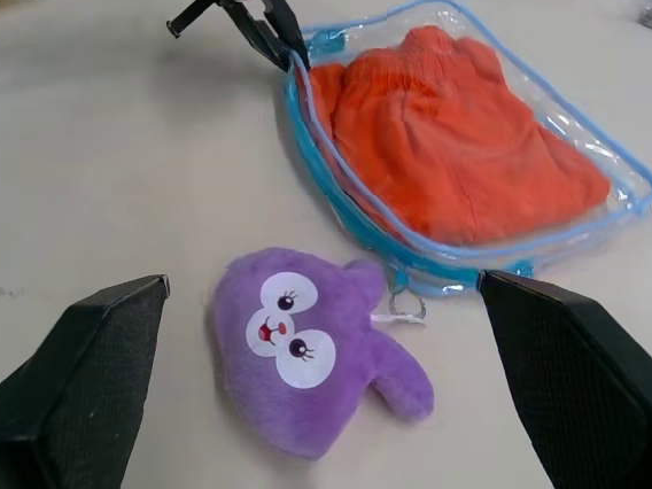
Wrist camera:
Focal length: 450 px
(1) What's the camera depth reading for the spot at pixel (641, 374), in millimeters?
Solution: 62 millimeters
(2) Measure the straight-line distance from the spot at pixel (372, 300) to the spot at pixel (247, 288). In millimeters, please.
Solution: 62 millimeters
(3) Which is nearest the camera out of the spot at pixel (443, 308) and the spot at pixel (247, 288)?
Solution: The spot at pixel (247, 288)
